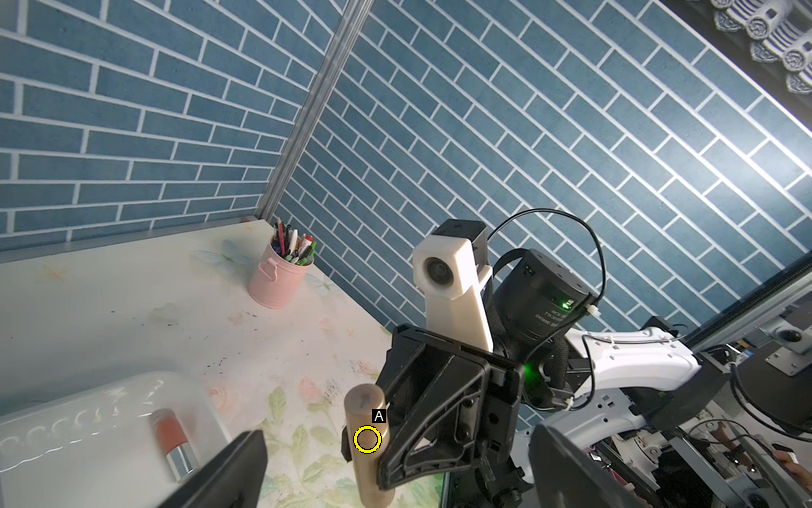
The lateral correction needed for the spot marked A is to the left.
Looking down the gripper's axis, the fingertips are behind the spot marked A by 2.3 cm.
